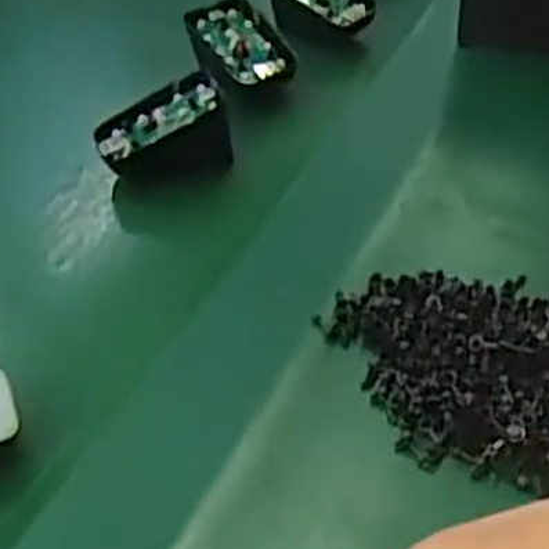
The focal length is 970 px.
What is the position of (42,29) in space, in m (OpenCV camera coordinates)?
(-0.202, -0.213, 0.890)

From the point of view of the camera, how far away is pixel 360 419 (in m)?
0.373

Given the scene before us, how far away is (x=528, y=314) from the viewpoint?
397 mm

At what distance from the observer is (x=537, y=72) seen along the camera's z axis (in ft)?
2.007

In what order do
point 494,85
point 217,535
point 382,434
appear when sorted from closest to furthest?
point 217,535 → point 382,434 → point 494,85

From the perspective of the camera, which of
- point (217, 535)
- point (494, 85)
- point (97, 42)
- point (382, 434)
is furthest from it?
point (97, 42)

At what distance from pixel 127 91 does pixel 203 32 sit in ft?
1.333

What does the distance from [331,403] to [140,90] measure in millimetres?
646

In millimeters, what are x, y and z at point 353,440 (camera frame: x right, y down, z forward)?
(30, 63, 365)

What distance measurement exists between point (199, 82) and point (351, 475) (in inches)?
9.57

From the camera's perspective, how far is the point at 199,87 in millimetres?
513

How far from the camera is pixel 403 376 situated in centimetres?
37.2

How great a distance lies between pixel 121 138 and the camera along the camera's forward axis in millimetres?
506

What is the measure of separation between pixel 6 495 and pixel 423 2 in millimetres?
459

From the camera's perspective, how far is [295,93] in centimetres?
57.6

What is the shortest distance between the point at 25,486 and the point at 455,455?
6.28 inches

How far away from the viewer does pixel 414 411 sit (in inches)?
14.34

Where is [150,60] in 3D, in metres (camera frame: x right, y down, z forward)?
(-0.118, -0.205, 0.966)

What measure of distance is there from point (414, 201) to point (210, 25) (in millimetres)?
180

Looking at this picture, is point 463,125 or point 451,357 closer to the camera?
point 451,357

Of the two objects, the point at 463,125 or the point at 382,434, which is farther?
the point at 463,125

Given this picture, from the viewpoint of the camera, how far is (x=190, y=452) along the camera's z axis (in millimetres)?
377

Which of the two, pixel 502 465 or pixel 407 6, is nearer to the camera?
pixel 502 465
